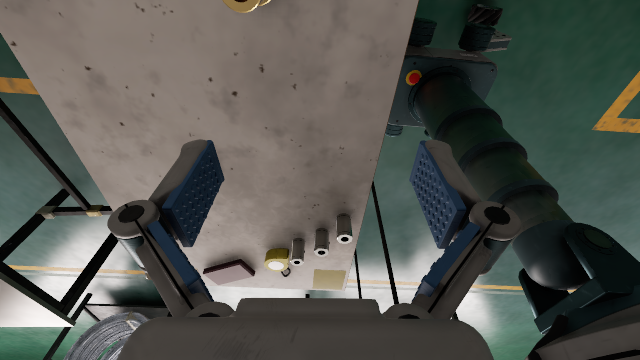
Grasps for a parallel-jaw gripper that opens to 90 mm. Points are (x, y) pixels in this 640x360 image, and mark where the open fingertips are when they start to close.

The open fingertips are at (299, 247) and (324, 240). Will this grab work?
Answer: No

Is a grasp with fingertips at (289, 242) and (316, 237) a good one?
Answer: No

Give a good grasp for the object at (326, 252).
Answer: [[310, 241], [333, 242]]

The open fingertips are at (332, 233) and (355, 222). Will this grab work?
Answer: Yes

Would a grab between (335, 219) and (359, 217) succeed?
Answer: No

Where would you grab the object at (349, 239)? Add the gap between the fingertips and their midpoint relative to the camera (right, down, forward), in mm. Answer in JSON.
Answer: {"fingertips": [[332, 229], [356, 227]], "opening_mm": 57, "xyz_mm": [58, 116, 654]}

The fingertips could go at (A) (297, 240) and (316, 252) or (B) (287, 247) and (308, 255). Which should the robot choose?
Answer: B

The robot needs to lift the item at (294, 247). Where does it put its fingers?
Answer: [[287, 251], [308, 252]]

